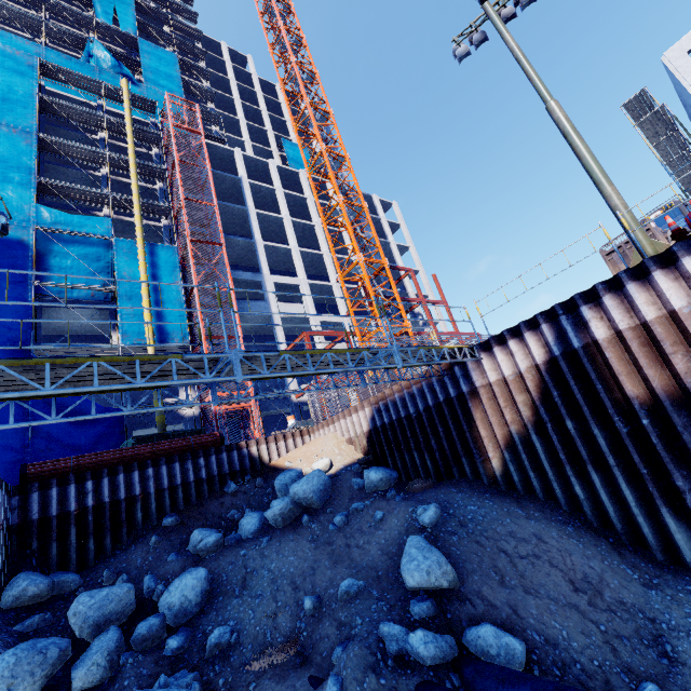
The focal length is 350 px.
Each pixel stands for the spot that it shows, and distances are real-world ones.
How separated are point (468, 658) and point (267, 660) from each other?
4230 millimetres

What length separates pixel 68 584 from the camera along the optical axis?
35.1 feet

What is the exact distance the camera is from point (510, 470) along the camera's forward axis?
10.1 metres

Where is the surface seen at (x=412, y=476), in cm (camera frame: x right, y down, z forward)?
(254, 493, 1299)

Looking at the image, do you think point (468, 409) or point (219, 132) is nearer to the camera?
point (468, 409)

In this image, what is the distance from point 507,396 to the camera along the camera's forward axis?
10.2 m

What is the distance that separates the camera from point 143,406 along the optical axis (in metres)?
20.4

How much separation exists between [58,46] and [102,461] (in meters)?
49.4

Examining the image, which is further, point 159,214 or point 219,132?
point 219,132

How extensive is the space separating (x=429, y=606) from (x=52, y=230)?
28.0 m

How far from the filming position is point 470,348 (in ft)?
36.5

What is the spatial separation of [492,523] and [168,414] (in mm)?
20584

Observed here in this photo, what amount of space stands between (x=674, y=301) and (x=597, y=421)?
3.08 m

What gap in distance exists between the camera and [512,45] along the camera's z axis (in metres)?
11.1

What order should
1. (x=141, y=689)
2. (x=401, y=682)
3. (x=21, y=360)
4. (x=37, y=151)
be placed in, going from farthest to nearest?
(x=37, y=151) → (x=141, y=689) → (x=401, y=682) → (x=21, y=360)

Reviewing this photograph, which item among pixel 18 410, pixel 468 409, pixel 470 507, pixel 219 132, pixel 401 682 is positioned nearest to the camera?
pixel 401 682

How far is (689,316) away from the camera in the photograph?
705 cm

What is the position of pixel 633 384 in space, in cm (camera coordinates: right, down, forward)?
(652, 89, 783)

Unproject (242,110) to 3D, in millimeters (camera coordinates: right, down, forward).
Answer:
(-13971, -31818, 46812)

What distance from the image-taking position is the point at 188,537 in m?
13.0

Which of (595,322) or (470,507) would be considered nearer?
(595,322)

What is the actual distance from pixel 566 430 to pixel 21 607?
16.0 metres

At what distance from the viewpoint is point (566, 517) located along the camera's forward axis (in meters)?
8.72
